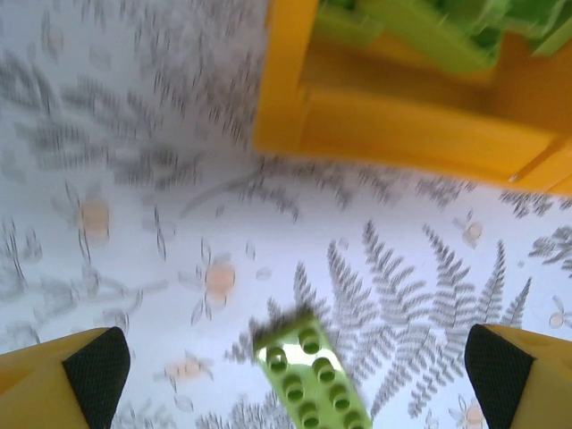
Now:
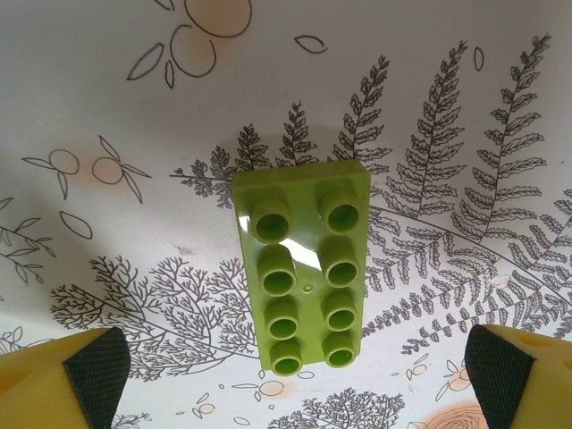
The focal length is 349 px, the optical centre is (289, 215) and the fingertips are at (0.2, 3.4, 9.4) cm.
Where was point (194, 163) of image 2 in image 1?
[232, 346]
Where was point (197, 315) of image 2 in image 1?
out of view
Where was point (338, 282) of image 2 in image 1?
[327, 384]
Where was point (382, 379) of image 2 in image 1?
out of view
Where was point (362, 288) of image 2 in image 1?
[347, 381]
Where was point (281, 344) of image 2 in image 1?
out of view
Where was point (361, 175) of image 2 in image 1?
[313, 320]
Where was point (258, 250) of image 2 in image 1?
[279, 381]
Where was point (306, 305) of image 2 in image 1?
[320, 403]
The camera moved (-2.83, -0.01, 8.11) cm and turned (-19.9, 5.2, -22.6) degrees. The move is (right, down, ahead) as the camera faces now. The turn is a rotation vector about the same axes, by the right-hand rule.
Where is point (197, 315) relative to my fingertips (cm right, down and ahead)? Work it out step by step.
Match in image 1: out of view, so can't triangulate
Depth by eye ≈ 10.6 cm
Right of the camera = (x - centre x) · depth / focal length = (197 - 289) · 10.6 / 349 = -2.8 cm
Down from the camera = (y - centre y) · depth / focal length = (315 - 215) · 10.6 / 349 = 3.0 cm
From the fingertips = (right, down, depth) - fingertips = (-2.8, 3.0, 10.6) - (0.2, 3.4, 9.4) = (-3.0, -0.4, 1.2) cm
Would the fingertips close on that exact spot? maybe
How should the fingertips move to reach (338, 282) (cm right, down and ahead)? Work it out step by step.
Match in image 1: (327, 384)
Lens distortion: small
With the camera's turn undone = (327, 384) rotated by (19.9, -5.2, 22.6) degrees = (255, 250)
Parallax in x = 255 - 338 = -83 px
Pixels from centre = 255 - 289 = -34 px
Depth = (focal length · move right - pixels from centre · move ahead) / parallax = (349 · (-2.83) - (-34) · 8.11) / (-83) = (-987.67 - (-275.74)) / (-83) = -711.93 / (-83) = 8.6 cm
Right of the camera = (x - centre x) · depth / focal length = (338 - 289) · 8.6 / 349 = 1.2 cm
Down from the camera = (y - centre y) · depth / focal length = (282 - 215) · 8.6 / 349 = 1.7 cm
From the fingertips = (right, down, depth) - fingertips = (1.2, 1.7, 8.6) - (0.2, 3.4, 9.4) = (1.0, -1.7, -0.8) cm
Would the fingertips close on that exact spot? no
